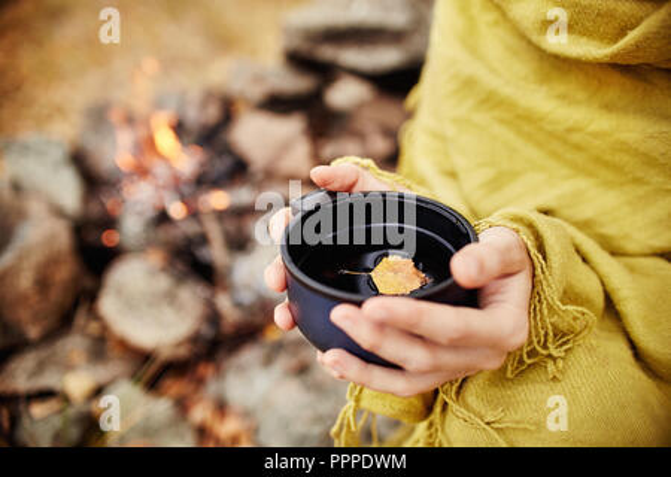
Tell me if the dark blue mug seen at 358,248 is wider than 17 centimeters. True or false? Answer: false
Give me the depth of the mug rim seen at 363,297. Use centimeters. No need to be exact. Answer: 25 centimeters
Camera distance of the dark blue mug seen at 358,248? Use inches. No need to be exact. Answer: 13 inches
